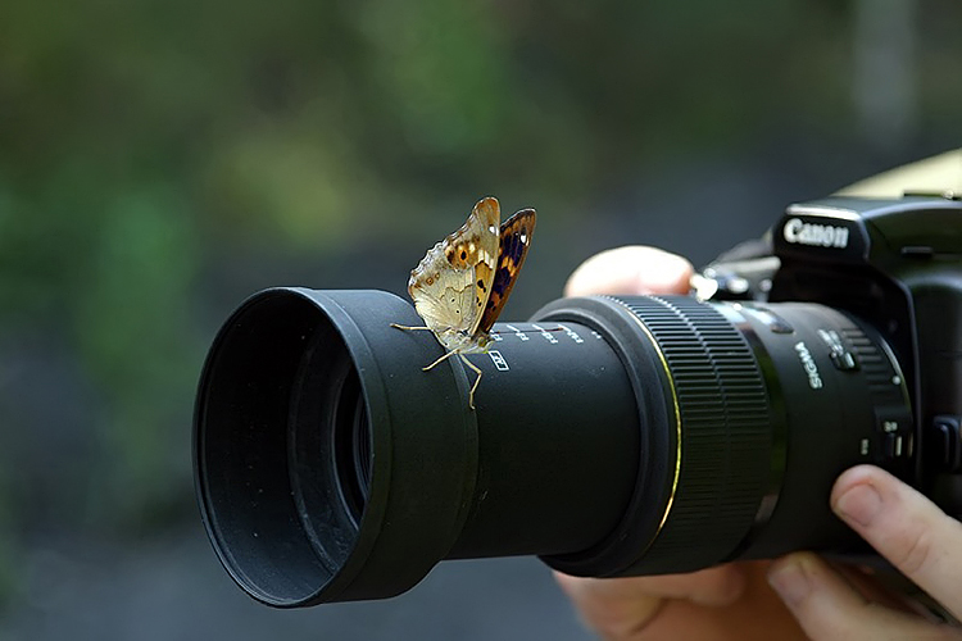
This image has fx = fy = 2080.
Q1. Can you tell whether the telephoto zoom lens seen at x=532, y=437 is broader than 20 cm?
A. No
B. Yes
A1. A. No

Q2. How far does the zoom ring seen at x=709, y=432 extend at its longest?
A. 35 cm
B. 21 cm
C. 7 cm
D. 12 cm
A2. C. 7 cm

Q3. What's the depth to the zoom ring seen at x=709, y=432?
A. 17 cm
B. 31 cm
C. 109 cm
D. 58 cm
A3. D. 58 cm

